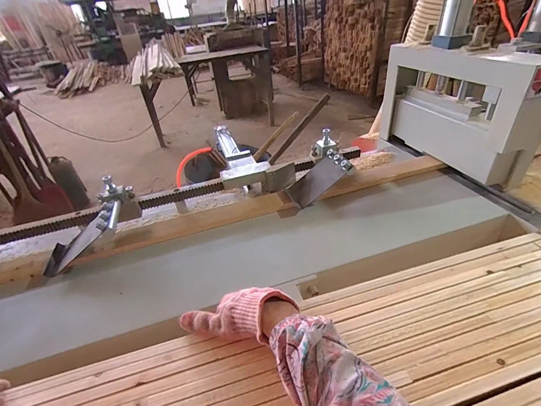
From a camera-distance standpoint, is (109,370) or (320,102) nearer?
(109,370)

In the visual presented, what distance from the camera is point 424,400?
309 mm

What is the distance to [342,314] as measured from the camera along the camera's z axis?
403 millimetres

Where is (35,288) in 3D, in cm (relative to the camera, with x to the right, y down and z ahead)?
(-46.9, 17.2, 58.8)

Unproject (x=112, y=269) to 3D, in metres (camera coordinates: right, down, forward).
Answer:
(-0.326, 0.138, 0.608)

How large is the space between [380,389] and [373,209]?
1.495 feet

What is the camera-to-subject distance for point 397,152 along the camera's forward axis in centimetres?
85.8

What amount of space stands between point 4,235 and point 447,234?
0.987 metres

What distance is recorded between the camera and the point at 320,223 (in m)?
0.643

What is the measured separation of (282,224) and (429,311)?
1.080ft

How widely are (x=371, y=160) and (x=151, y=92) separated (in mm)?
2037

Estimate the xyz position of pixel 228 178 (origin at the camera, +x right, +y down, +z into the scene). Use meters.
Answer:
(-0.101, -0.060, 0.711)

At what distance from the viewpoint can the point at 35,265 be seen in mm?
612

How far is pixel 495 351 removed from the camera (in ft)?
1.124

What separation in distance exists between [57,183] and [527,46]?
2.312m

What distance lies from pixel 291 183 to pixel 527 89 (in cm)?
48.9

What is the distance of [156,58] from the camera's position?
7.564ft

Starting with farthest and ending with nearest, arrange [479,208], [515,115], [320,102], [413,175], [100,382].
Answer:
[320,102]
[413,175]
[479,208]
[515,115]
[100,382]

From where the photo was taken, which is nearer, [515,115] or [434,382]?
[434,382]

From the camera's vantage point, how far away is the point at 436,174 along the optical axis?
74.5 centimetres

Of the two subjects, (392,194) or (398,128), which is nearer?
(392,194)

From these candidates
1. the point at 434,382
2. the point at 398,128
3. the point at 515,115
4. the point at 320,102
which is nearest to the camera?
the point at 434,382

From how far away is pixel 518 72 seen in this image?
527mm
